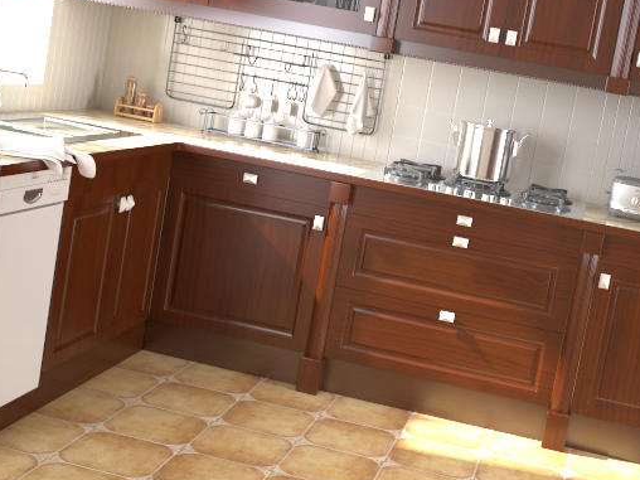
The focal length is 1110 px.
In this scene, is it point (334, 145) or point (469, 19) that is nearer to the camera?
point (469, 19)

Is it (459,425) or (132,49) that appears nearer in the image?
(459,425)

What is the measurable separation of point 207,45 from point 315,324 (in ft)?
4.40

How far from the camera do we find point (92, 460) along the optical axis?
3.21 m

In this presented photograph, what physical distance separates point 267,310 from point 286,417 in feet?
1.55

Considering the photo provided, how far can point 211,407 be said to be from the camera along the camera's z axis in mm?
3782

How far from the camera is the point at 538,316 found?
12.7 ft

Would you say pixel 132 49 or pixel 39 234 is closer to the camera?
pixel 39 234

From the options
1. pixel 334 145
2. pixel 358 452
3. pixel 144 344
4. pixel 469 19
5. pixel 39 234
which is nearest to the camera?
pixel 39 234

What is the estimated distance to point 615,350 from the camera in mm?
3818

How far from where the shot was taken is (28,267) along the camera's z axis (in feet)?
10.6

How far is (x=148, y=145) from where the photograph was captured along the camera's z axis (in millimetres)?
3812

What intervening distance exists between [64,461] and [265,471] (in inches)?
22.3

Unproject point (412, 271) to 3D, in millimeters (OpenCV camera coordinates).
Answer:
(330, 111, 3962)

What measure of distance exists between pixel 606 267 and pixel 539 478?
75 cm

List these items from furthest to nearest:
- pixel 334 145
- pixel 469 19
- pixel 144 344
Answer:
pixel 334 145 → pixel 144 344 → pixel 469 19

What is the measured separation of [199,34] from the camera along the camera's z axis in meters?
4.65

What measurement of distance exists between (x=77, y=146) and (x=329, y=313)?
1112 millimetres

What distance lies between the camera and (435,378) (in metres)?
3.99

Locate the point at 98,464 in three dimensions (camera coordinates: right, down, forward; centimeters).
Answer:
(-61, 62, 319)

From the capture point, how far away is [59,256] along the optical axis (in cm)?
341

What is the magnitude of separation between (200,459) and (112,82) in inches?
79.3

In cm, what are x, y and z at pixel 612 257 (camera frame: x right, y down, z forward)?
(101, 6, 378)
